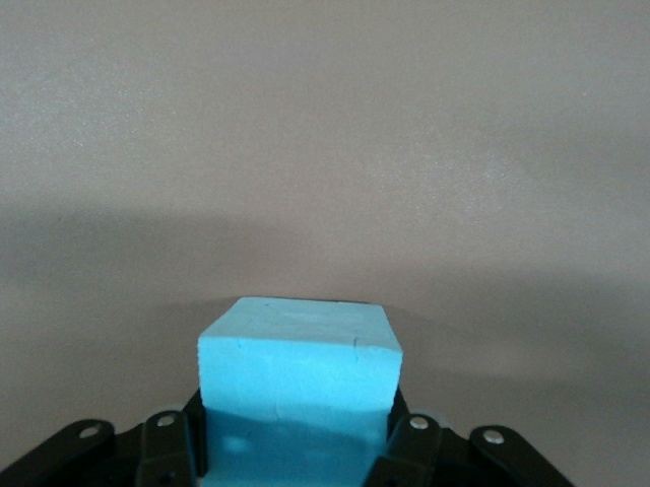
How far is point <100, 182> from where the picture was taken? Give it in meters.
0.17 meters
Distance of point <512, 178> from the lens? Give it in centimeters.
18 centimeters
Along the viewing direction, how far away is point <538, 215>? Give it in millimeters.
180 millimeters
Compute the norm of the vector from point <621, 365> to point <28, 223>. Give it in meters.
0.28 meters
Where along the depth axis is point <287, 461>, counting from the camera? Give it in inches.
5 inches
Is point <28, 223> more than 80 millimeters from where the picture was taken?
Yep
